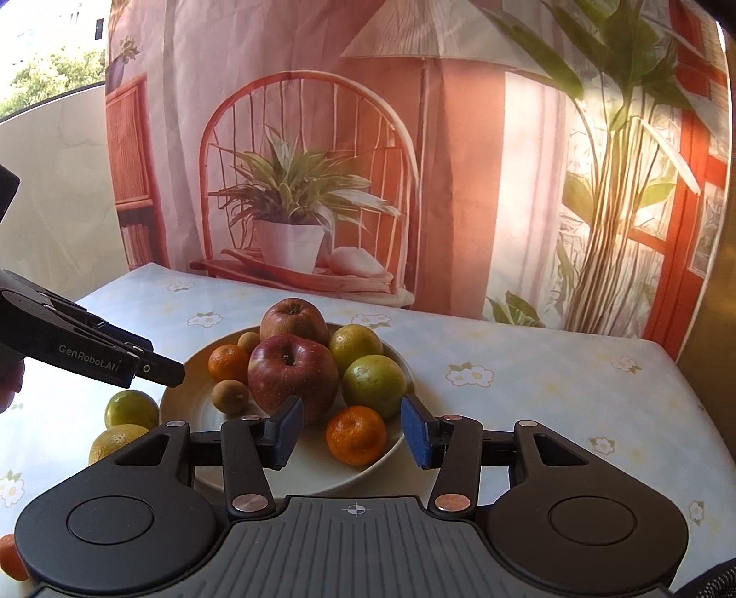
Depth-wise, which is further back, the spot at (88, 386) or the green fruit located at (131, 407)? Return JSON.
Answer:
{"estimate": "spot at (88, 386)"}
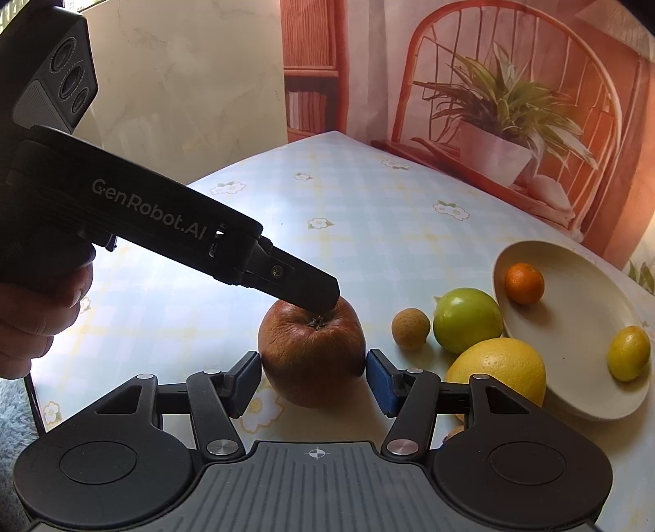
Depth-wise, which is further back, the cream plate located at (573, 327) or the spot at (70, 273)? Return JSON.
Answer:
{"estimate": "cream plate located at (573, 327)"}
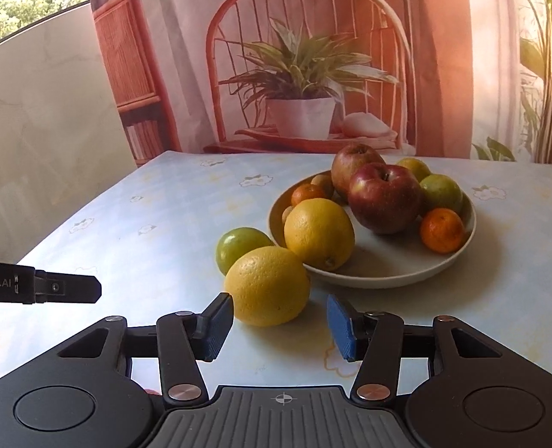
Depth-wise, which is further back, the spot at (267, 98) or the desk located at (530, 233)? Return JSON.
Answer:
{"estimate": "spot at (267, 98)"}
